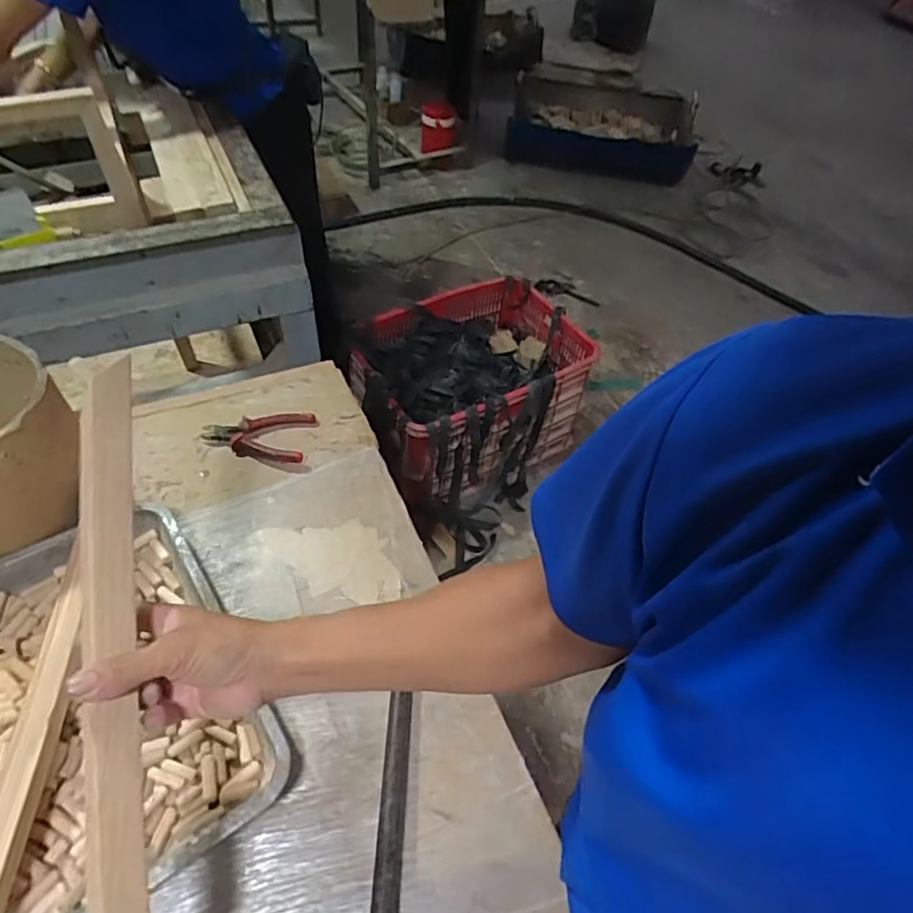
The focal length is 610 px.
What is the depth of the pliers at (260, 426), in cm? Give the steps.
Edge pixels: (201, 437), (318, 423)
True size parallel to the image plane ≈ 16.7 cm
Size in pixels = √((318 - 201)² + (437 - 423)²) = 118 px
Depth = focal length × true size / size in pixels = 610 × 16.7 / 118 = 86.3 cm
